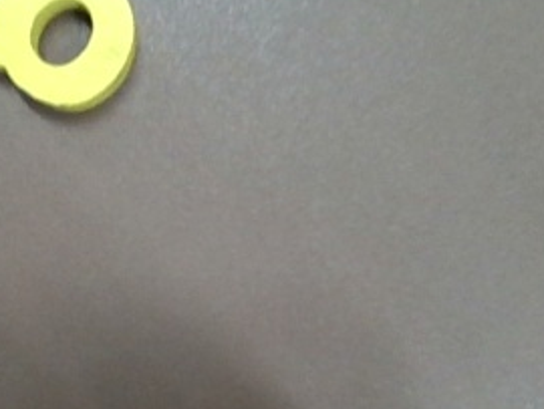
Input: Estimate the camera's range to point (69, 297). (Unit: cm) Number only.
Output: 14.4
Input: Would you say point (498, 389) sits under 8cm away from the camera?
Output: no
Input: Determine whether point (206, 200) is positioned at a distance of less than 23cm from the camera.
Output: yes
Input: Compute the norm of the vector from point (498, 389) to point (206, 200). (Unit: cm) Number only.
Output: 6.6
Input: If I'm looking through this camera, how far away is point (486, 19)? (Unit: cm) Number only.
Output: 15.3
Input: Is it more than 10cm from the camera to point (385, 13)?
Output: yes
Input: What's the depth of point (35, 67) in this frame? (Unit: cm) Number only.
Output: 13.6
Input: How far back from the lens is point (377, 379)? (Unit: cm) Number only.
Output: 15.1
